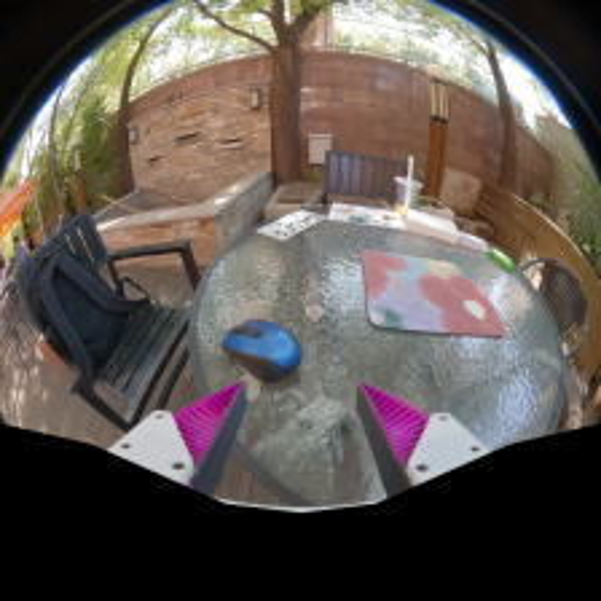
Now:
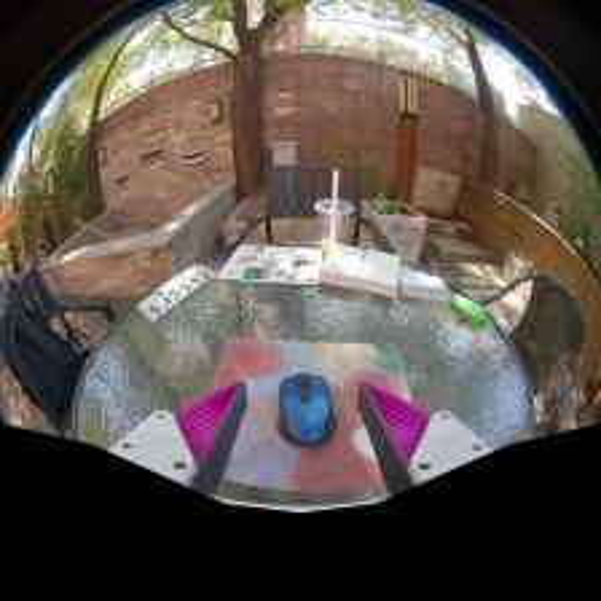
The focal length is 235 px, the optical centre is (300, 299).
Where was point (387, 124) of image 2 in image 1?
[416, 125]
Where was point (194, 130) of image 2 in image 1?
[232, 116]
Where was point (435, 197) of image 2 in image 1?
[459, 196]
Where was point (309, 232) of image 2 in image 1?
hidden
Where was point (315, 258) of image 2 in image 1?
[395, 216]
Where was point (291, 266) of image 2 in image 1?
[382, 219]
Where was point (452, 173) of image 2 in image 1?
[474, 175]
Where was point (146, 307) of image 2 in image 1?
[269, 232]
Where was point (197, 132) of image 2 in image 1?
[235, 119]
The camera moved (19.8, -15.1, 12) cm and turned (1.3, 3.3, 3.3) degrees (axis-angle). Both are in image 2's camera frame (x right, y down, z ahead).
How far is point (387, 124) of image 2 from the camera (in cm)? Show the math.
Match in image 1: (416, 125)
Lens distortion: too large to triangulate
Depth ≈ 237.4 cm
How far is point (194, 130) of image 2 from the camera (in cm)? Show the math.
Match in image 1: (232, 116)
Lens distortion: too large to triangulate
Depth ≈ 224.3 cm
